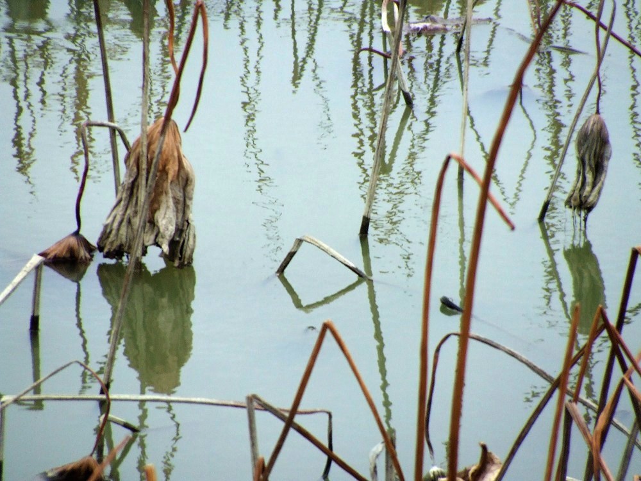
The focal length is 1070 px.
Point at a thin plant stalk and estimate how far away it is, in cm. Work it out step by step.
Location: (322, 249)
Edges: (289, 250), (371, 278)
Apparent size = √((371 - 289)² + (278 - 250)²) = 87 px
Physical size ≈ 17.0 cm
Depth = focal length · physical size / apparent size = 1070 · 17.0 / 87 = 209.1 cm
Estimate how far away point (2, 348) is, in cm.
187.2
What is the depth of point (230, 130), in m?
2.71
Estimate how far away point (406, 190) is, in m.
2.49
